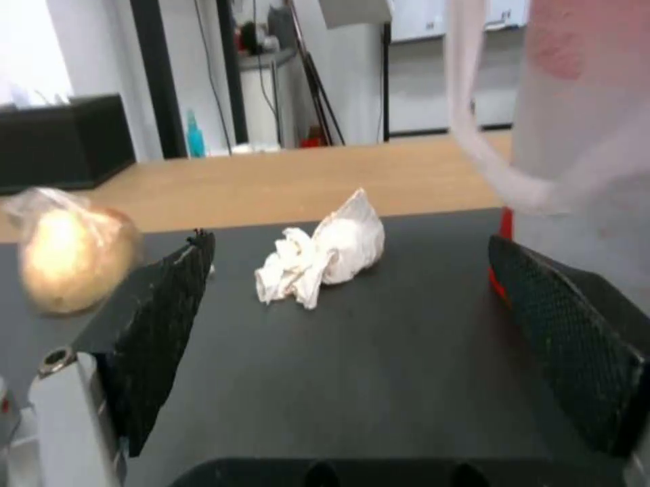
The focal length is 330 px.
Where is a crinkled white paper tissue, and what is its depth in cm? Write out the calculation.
Pixel: (346, 244)
Opposite edges: (257, 291), (381, 224)
Span in pixels = sqrt((381 - 257)**2 + (291 - 224)**2) = 141 px
Real span ~ 11.4 cm
Depth = focal length * real span / span in pixels = 330 * 11.4 / 141 = 26.7 cm
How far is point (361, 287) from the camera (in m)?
0.271
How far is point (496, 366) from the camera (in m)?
0.201
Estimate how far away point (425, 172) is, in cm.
46.8
